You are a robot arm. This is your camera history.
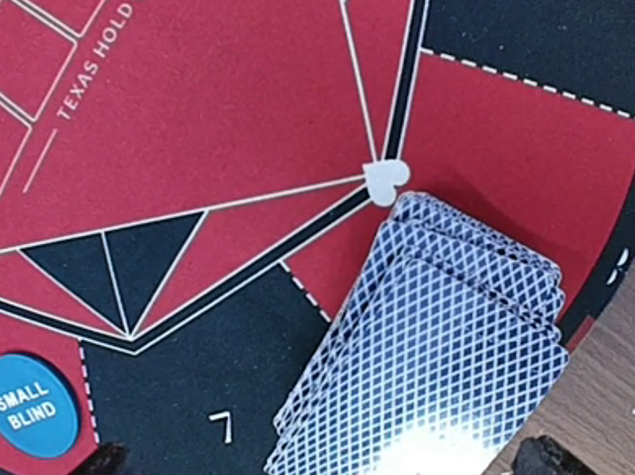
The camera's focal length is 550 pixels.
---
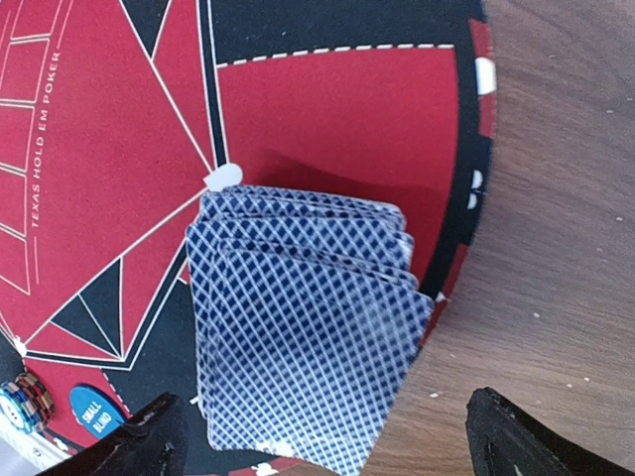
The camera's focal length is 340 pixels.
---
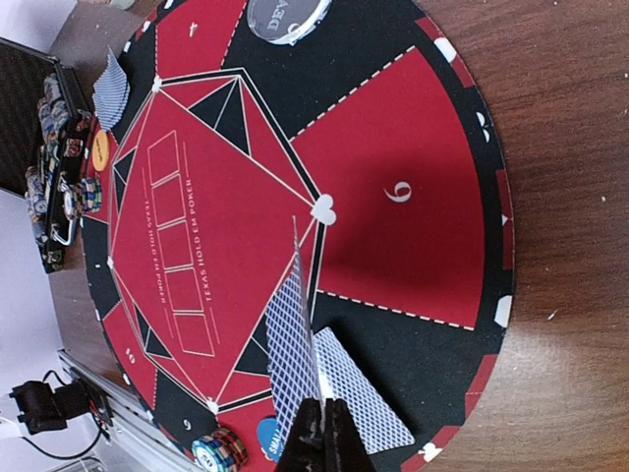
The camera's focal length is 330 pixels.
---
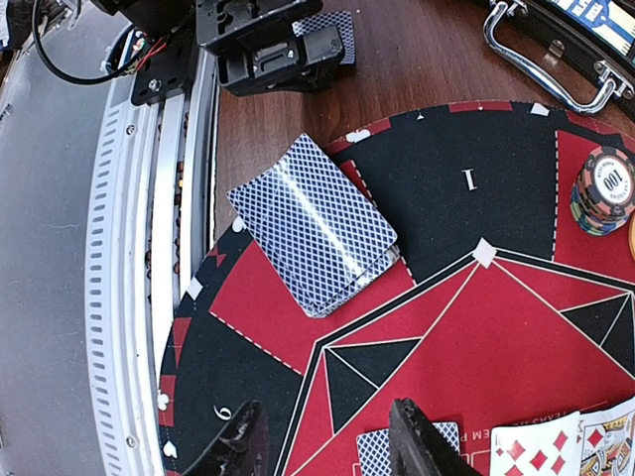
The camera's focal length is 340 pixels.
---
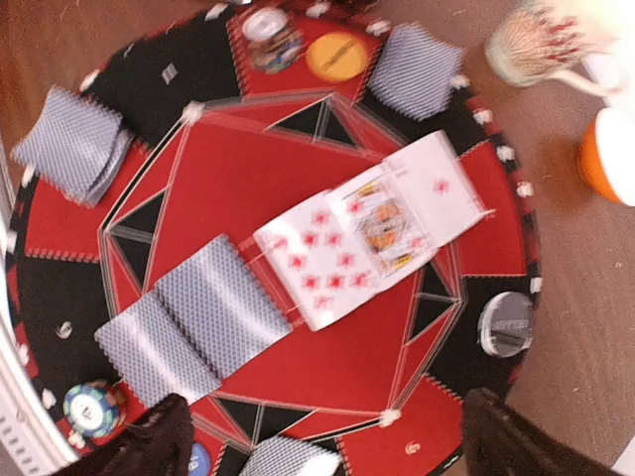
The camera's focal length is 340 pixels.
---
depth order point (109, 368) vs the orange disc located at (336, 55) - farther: the orange disc located at (336, 55)
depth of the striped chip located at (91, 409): 17.7 centimetres
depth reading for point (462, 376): 26.1 centimetres
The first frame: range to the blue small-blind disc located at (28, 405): 20.6 centimetres
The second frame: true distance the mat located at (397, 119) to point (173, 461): 13.4 centimetres
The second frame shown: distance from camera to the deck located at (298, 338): 9.8 centimetres
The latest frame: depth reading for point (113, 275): 21.6 centimetres
